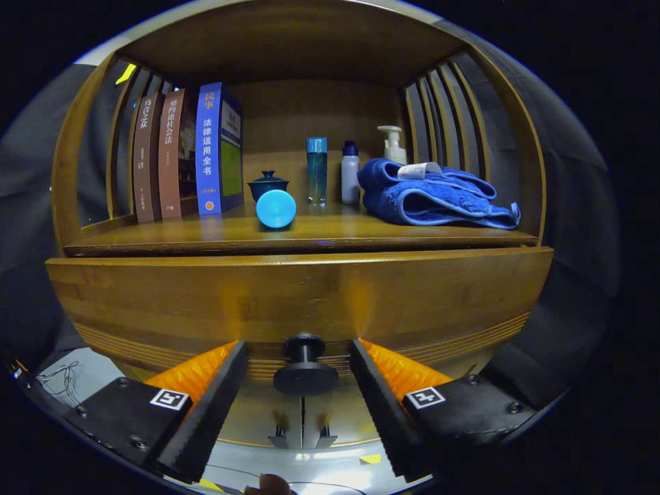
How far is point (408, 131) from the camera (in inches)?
17.16

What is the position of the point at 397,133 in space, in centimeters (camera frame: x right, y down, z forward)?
(13.5, -24.6, 36.3)

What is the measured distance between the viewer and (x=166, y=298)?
11.1 centimetres

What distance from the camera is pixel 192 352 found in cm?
12.4

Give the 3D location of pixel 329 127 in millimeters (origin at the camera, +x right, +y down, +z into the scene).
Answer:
(8, -299, 425)

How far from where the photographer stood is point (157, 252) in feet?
0.414

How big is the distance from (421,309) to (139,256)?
0.685ft

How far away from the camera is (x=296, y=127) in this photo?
416mm

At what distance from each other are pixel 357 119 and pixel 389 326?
0.482m

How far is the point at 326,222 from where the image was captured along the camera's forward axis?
0.204 meters

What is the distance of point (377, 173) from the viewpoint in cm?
22.8

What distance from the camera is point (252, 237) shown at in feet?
0.470

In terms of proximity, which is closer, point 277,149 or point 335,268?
point 335,268

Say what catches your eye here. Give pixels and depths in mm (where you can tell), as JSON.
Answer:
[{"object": "countertop", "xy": [185, 237], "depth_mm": 145}, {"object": "drawer", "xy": [295, 302], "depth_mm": 124}, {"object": "small dark lidded cup", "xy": [268, 184], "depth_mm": 341}, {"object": "tall clear blue bottle", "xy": [317, 168]}, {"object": "dark cap", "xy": [350, 148], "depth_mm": 374}, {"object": "white pump bottle", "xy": [393, 143], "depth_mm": 371}]

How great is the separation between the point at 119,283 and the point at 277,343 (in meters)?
0.123

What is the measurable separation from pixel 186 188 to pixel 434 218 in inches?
13.83

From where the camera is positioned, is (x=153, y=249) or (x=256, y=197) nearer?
(x=153, y=249)

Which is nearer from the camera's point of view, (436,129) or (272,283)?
(272,283)
